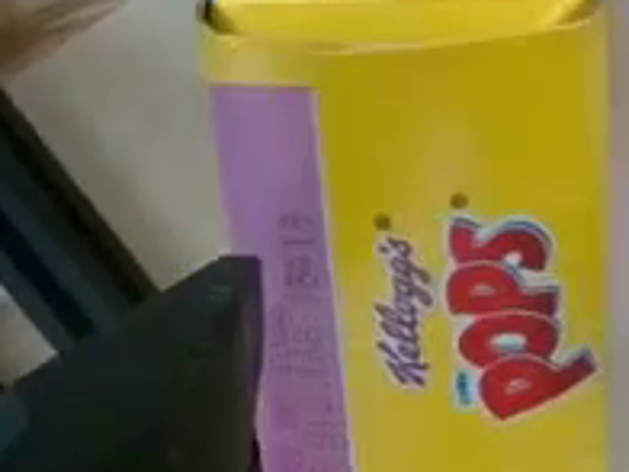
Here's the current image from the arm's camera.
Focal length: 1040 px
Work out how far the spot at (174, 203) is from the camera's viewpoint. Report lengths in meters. 0.254 meters.
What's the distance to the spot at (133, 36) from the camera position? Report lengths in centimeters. 23.6 centimeters.
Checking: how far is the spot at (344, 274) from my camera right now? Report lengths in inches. 4.2 inches.
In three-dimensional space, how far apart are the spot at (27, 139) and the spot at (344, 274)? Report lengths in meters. 0.160 meters.
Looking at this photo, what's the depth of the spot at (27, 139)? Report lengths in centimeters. 25.0 centimeters.
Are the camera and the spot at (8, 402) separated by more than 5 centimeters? Yes.
